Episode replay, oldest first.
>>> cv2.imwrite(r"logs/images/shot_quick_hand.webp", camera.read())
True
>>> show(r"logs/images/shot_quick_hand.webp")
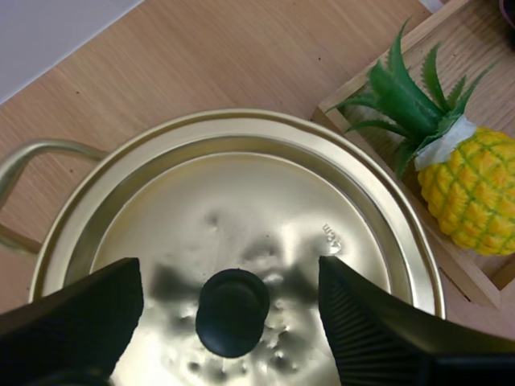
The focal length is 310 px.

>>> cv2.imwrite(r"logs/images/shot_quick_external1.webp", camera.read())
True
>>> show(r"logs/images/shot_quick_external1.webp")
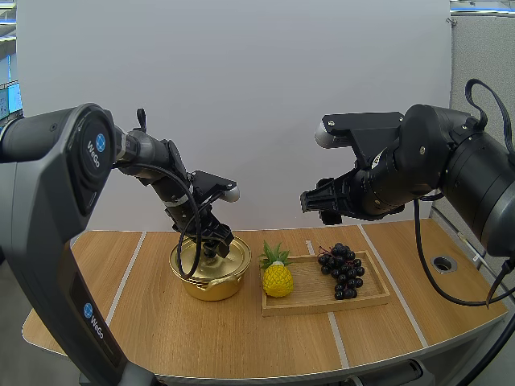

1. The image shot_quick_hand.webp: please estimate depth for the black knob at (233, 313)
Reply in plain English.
Estimated at 10.3 cm.
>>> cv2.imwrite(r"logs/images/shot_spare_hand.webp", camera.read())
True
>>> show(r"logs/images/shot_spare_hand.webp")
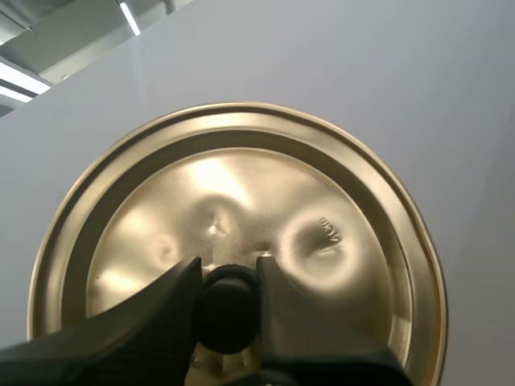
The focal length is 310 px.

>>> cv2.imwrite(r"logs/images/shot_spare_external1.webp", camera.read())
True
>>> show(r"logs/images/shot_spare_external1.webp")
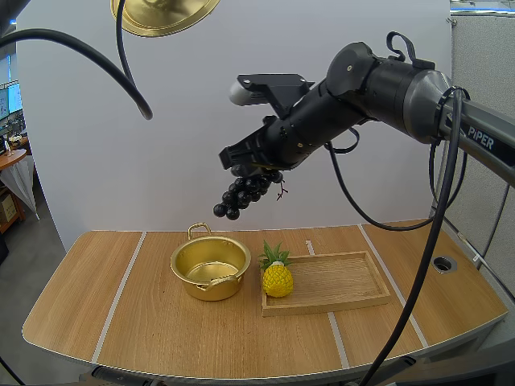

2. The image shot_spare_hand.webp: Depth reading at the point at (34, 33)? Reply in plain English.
The depth is 128.9 cm.
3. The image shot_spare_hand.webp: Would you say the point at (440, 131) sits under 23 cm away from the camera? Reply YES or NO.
NO
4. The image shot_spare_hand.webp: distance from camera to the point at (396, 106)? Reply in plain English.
Around 41.5 cm.
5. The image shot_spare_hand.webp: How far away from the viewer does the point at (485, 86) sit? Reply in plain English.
Depth: 43.4 cm.
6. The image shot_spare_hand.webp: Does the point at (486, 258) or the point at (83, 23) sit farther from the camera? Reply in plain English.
Looks like the point at (83, 23).
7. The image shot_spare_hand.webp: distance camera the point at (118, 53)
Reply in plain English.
About 36.3 cm from the camera.
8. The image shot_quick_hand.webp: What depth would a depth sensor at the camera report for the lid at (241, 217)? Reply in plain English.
Around 13.6 cm.
